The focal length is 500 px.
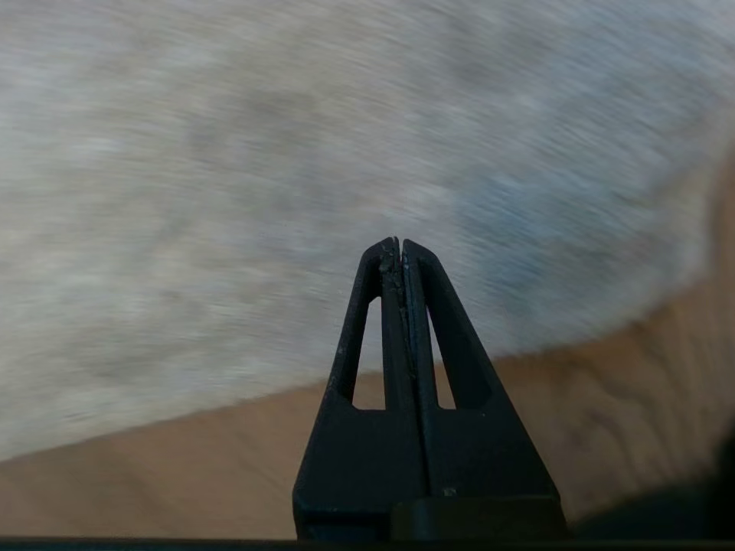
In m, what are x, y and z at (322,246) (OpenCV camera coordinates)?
(-0.029, -0.018, 0.314)

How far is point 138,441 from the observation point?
43.7 cm

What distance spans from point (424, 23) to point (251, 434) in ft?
1.150

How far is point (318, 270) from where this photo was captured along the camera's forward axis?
12.79 inches

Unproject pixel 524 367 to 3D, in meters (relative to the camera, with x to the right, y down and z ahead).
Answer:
(0.125, 0.074, 0.397)

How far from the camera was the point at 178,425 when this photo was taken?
424 mm

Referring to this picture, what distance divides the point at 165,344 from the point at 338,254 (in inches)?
5.91

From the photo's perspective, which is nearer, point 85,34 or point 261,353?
point 85,34

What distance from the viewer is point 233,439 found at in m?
0.438

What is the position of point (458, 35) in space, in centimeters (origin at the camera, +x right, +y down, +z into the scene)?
(4.5, -11.9, 24.7)

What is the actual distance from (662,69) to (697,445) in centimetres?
37.4

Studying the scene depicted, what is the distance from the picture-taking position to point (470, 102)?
10.45 inches

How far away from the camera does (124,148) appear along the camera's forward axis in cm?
27.3

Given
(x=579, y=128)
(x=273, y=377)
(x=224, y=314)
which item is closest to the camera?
(x=579, y=128)

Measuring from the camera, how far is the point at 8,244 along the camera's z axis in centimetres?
30.6

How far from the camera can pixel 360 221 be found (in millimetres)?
305

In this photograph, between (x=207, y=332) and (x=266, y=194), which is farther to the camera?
(x=207, y=332)

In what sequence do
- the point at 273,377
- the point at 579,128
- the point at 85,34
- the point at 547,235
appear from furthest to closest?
the point at 273,377 → the point at 547,235 → the point at 579,128 → the point at 85,34

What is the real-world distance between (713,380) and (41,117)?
519mm

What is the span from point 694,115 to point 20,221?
0.396 metres

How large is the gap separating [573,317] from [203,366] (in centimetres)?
27.2

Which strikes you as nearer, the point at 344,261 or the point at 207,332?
the point at 344,261

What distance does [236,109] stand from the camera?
0.264m
